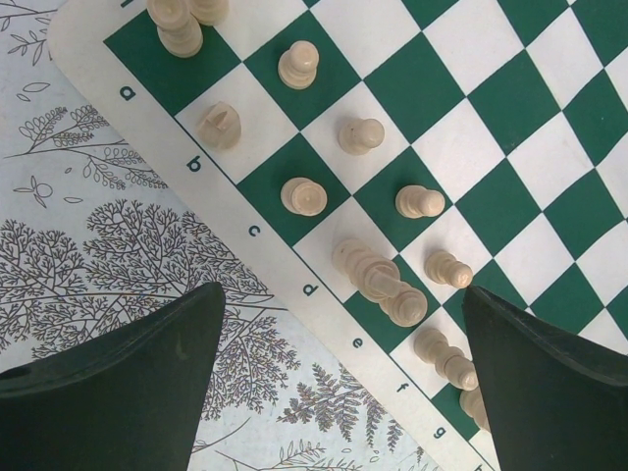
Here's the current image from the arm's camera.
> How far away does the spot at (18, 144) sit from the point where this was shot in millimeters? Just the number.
174
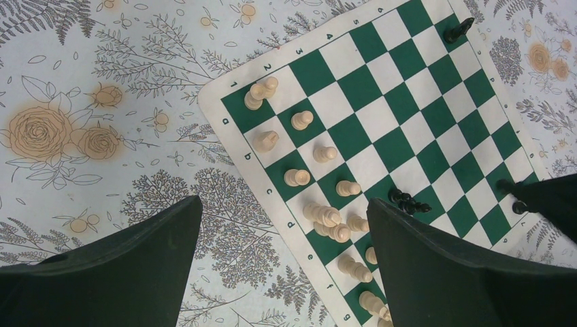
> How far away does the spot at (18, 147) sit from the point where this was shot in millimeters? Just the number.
219
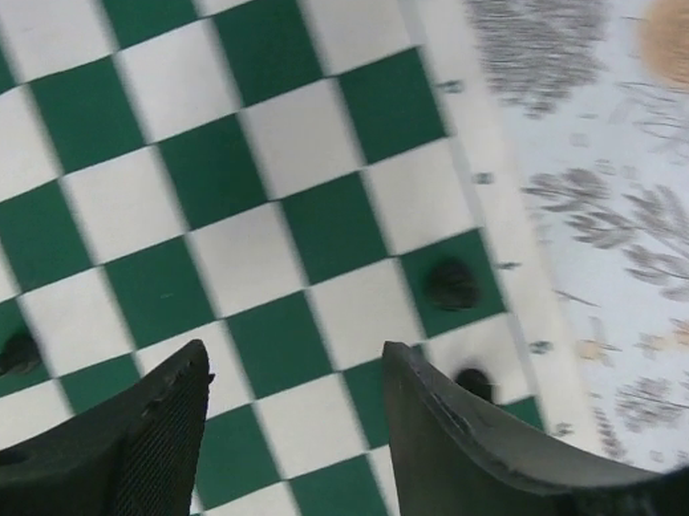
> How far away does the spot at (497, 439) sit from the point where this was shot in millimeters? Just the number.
83
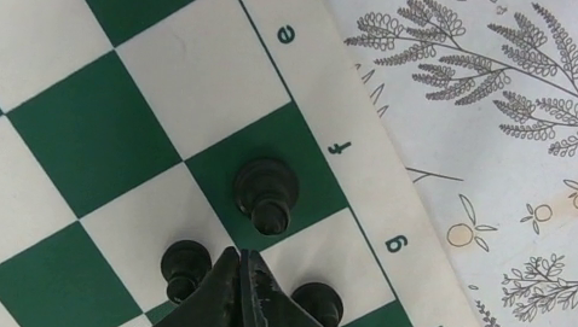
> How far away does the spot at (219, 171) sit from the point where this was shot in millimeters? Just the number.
156
